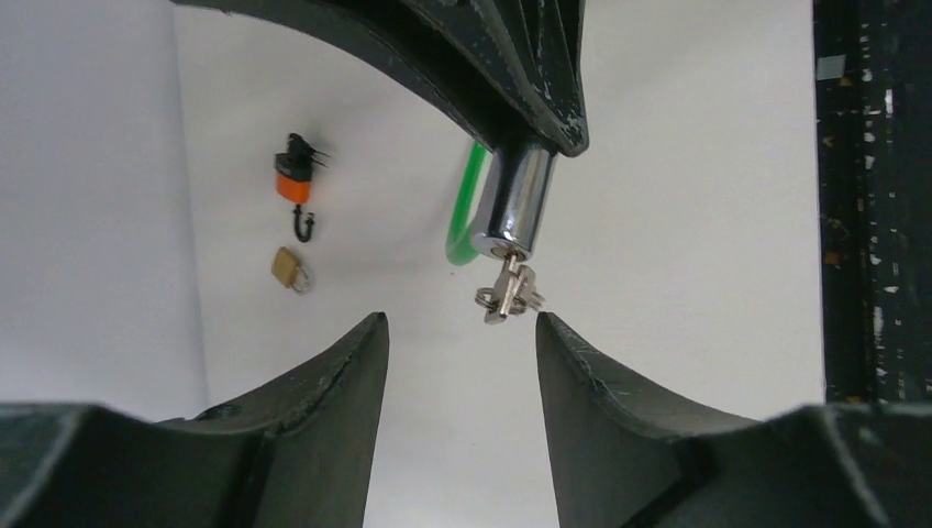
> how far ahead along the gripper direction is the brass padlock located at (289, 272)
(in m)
Approximately 0.246 m.
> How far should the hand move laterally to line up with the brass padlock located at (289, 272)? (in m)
Left by 0.196 m.
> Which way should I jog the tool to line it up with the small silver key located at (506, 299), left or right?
Right.
